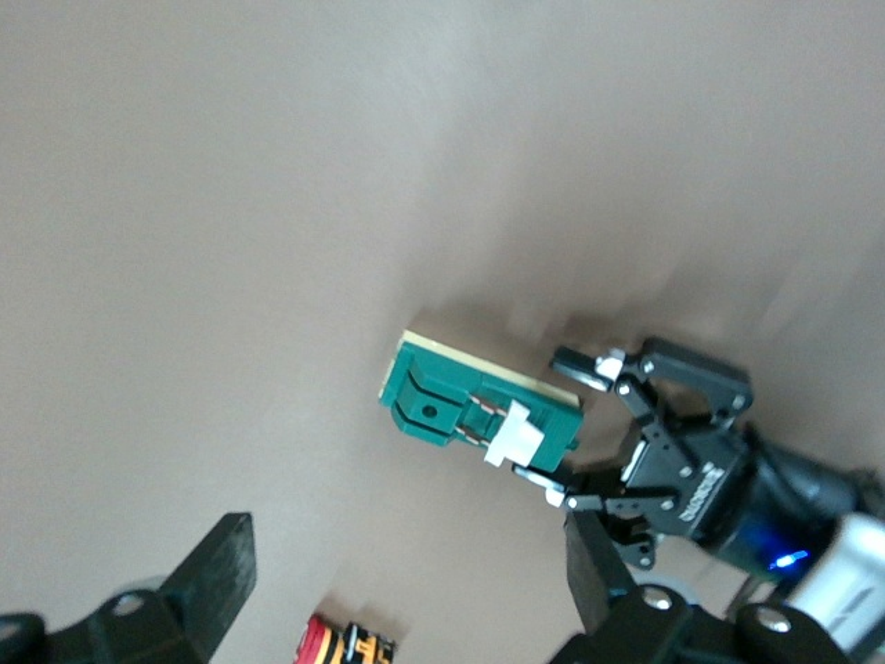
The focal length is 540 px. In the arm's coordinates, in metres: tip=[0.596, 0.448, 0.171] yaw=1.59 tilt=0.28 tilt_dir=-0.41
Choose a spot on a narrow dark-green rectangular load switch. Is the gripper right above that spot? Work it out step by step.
Narrow dark-green rectangular load switch: at (444, 394)
Spot straight below the gripper: (458, 327)
Error right in the picture ≈ -0.004 m
Error up in the picture ≈ -0.023 m
Picture right, in the arm's axes = (cos(yaw), sin(yaw)) = (cos(1.59), sin(1.59)) = (-0.019, 1.000)
Picture up, in the arm's axes = (-sin(yaw), cos(yaw)) = (-1.000, -0.019)
Move = error right · picture right + error up · picture up = -0.004 · (-0.019, 1.000) + (-0.023) · (-1.000, -0.019) = (0.023, -0.004) m
New position = tip + move = (0.596, 0.448) + (0.023, -0.004) = (0.619, 0.444) m
Distance to move = √(0.023² + (-0.004)²) = 0.023 m
Lined up (within 0.02 m)? 0.023 ≥ 0.02, so no
